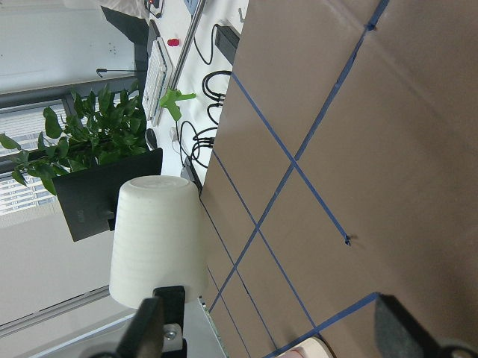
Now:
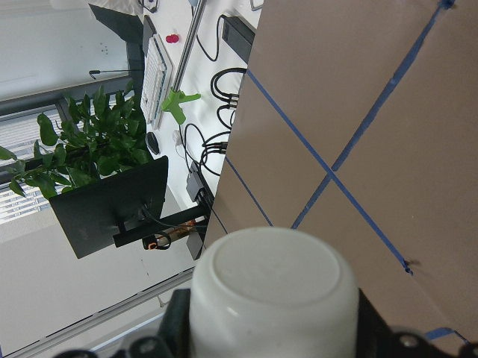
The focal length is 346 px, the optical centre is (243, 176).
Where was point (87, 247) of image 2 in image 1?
[82, 230]
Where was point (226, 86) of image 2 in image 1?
[216, 86]
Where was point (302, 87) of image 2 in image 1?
[273, 88]
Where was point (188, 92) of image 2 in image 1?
[185, 92]
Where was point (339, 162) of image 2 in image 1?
[300, 152]
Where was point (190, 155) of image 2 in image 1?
[185, 150]
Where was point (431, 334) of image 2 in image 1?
[367, 298]
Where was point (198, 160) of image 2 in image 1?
[190, 154]
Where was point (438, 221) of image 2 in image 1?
[368, 200]
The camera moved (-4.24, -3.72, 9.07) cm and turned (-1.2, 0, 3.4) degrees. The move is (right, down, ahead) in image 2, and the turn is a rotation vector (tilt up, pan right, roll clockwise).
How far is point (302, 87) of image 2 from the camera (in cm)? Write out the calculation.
Match in image 1: (273, 88)
Lens distortion: small
Corrected for the turn = (273, 88) rotated by (1.2, 0, -3.4) degrees = (268, 79)
Parallax in x = 268 - 302 = -34 px
Pixels from centre = 268 - 243 = 25 px
Depth = (focal length * move right - pixels from centre * move ahead) / parallax = (346 * (-4.24) - 25 * 9.07) / (-34) = (-1467.04 - 226.75) / (-34) = -1693.79 / (-34) = 49.8 cm
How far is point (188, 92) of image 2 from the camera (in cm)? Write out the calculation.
Match in image 1: (185, 92)
Lens distortion: small
Corrected for the turn = (185, 92) rotated by (1.2, 0, -3.4) degrees = (180, 88)
Parallax in x = 180 - 188 = -8 px, too small to triangulate
Depth by eye ~ 102.8 cm
